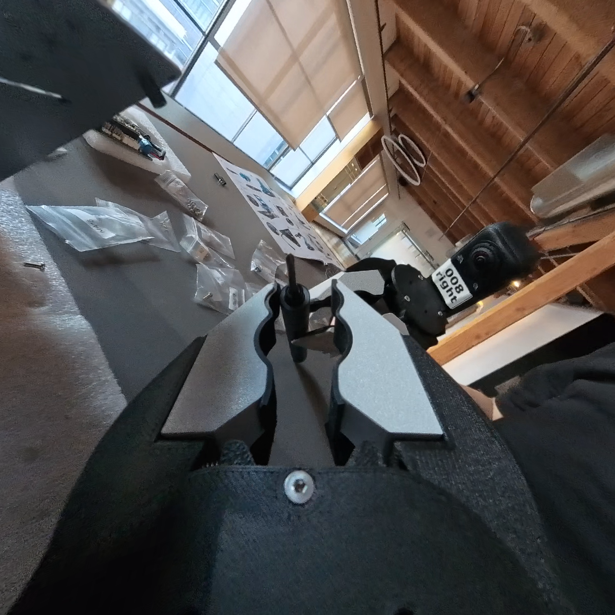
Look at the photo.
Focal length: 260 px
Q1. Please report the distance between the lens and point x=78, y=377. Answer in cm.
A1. That's 12cm.

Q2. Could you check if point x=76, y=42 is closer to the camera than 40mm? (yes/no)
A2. No

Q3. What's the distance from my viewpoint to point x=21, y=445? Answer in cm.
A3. The depth is 9cm.

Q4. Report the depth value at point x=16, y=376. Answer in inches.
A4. About 4in from the camera.

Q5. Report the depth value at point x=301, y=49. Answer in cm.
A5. Looks like 356cm.

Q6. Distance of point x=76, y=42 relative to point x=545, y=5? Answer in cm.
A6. Close to 340cm.

